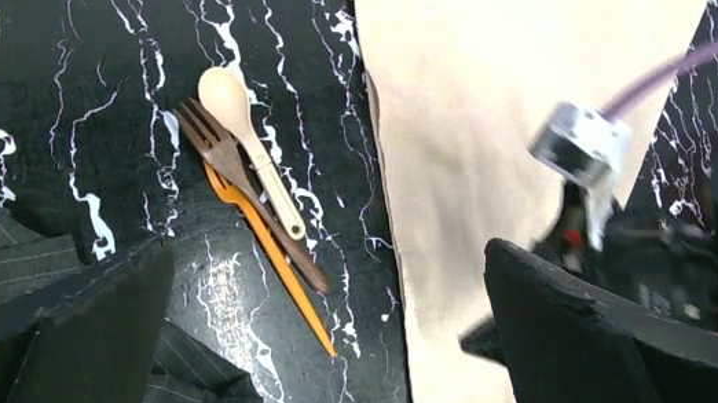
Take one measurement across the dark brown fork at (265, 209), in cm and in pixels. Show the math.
Physical size ≈ 16.4 cm
Endpoints: (183, 103), (328, 289)
Size in pixels = √((328 - 183)² + (289 - 103)²) = 236 px
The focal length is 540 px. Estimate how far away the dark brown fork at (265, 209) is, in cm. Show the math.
Depth = focal length · physical size / size in pixels = 540 · 16.4 / 236 = 37.5 cm
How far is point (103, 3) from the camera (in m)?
0.356
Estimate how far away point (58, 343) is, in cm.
8.7
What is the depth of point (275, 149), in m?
0.393
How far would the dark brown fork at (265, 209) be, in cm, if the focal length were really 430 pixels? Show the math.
Depth = focal length · physical size / size in pixels = 430 · 16.4 / 236 = 29.9 cm
